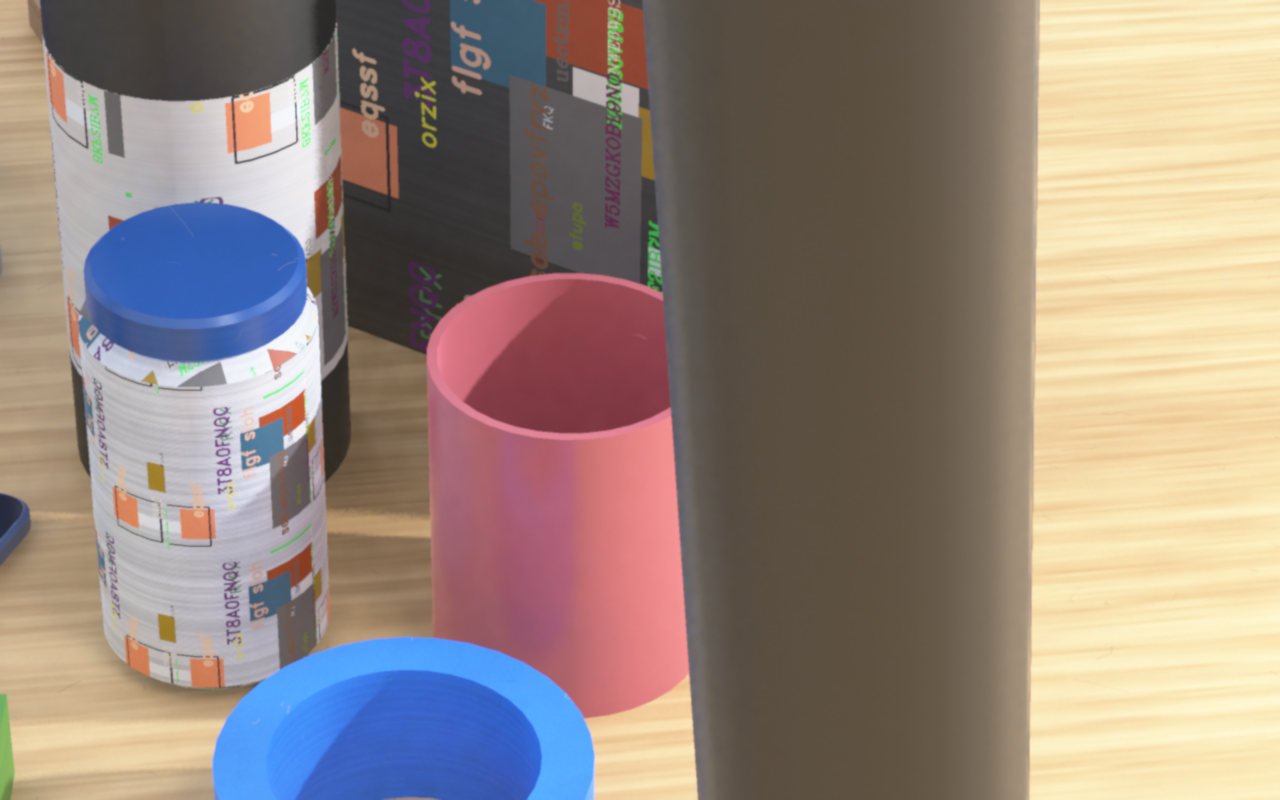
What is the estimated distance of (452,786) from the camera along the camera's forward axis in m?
1.19

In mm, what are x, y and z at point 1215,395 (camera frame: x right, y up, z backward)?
(189, 1, -1356)

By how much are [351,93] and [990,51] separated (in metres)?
0.71

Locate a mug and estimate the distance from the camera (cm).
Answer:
[558, 507], 117.4 cm

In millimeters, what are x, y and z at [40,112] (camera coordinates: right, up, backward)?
(-216, 104, -1488)

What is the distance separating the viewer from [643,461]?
117.2cm

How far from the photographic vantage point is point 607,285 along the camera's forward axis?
122.4 cm

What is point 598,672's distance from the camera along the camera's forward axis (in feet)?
3.98

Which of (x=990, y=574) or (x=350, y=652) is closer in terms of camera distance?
(x=990, y=574)

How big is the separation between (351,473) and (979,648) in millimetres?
620

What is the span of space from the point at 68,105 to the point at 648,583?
0.22 meters

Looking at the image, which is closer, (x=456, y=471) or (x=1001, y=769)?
(x=1001, y=769)

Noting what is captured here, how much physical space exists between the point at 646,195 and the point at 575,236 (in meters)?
0.04

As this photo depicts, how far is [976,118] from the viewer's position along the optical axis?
634 mm

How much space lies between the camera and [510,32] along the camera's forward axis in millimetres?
1274

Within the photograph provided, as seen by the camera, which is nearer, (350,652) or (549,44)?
(350,652)

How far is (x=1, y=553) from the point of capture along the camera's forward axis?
127.2cm

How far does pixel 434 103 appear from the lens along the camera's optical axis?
4.287ft
